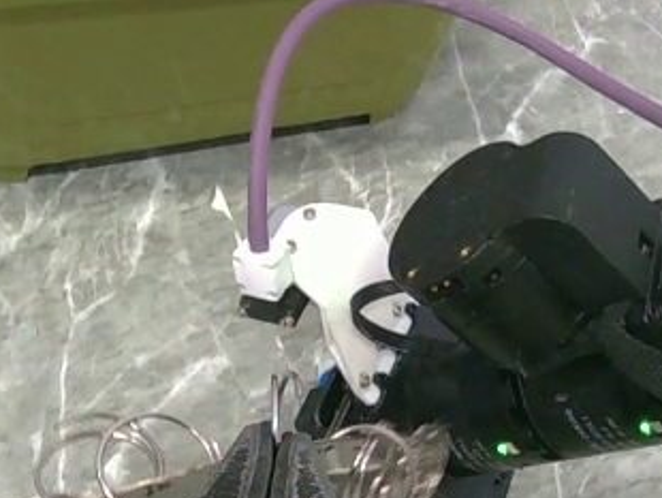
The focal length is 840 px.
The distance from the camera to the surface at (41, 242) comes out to 0.50 m.
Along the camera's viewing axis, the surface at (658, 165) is 0.65 m out.
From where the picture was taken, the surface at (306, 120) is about 0.57 m away.
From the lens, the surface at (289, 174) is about 0.57 m away.
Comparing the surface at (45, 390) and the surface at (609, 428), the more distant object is the surface at (45, 390).
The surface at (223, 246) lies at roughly 0.53 m from the camera.
